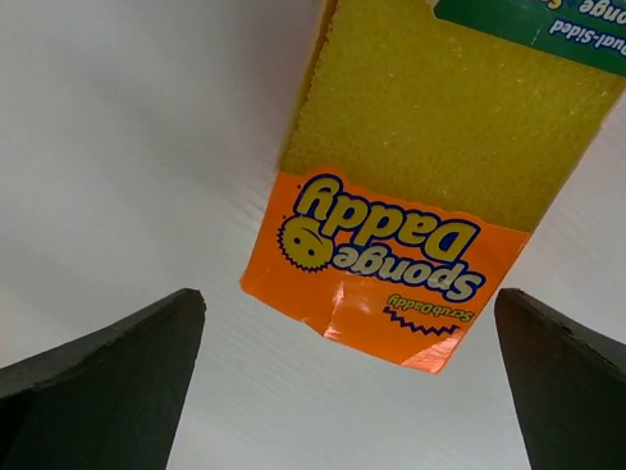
Input: What advance is still needed to bring the fingertips level with the orange-sleeved yellow sponge pack at <478, 54>?
Output: 2.3 cm
Input: Must the jaws be moved left so they line up with the orange-sleeved yellow sponge pack at <478, 54>?
Output: nope
